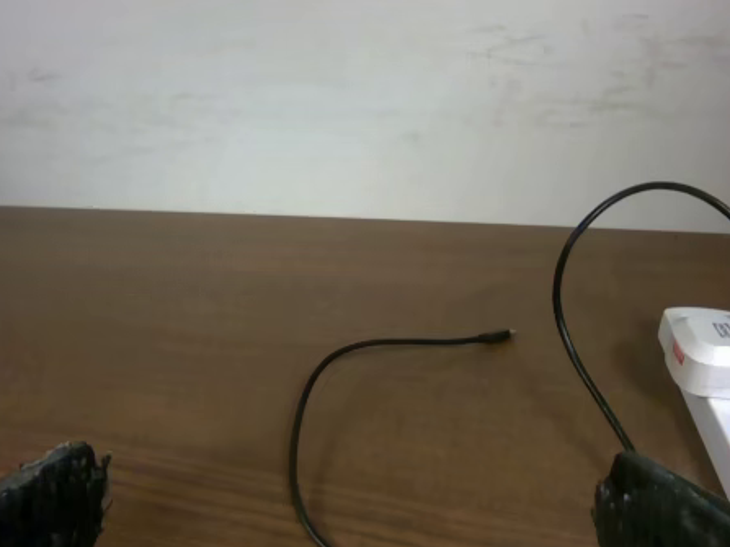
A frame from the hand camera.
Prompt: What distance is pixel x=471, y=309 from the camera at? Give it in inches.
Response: 18.0 in.

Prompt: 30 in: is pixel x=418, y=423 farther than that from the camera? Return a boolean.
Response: False

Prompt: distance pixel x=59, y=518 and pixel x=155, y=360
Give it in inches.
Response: 13.8 in.

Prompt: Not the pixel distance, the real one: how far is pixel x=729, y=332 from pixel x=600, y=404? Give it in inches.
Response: 3.4 in.

